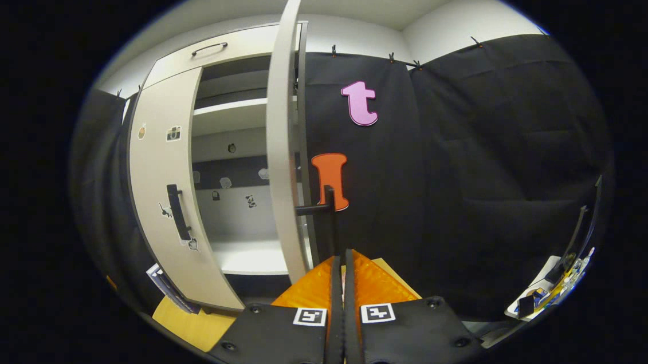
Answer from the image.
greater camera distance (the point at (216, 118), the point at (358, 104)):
the point at (358, 104)
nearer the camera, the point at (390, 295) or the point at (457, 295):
the point at (390, 295)
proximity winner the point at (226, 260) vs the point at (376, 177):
the point at (226, 260)
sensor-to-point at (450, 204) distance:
83 cm
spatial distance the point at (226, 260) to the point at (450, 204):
105 cm
